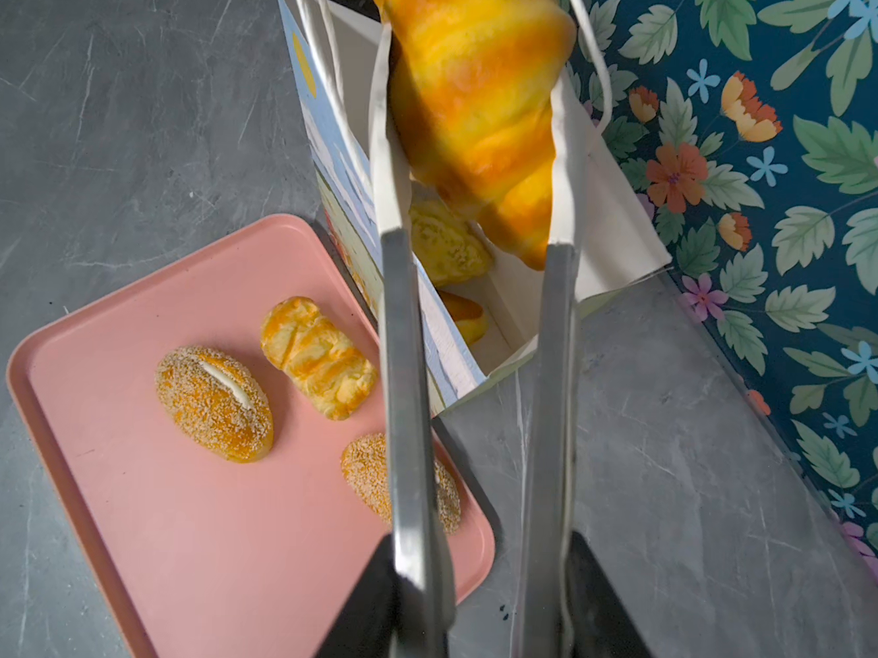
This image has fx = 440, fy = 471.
Query: Camera distance of the pink tray? Give it in metres. A rough figure will do.
Result: 0.37 meters
Query: At what distance from the camera does the ridged croissant appear? Give it in metres. A rough figure will do.
Result: 0.11 meters
Query: What does the pastry seen at (305, 346) measure lengthwise? Give it in metres. A rough figure will do.
Result: 0.11 meters
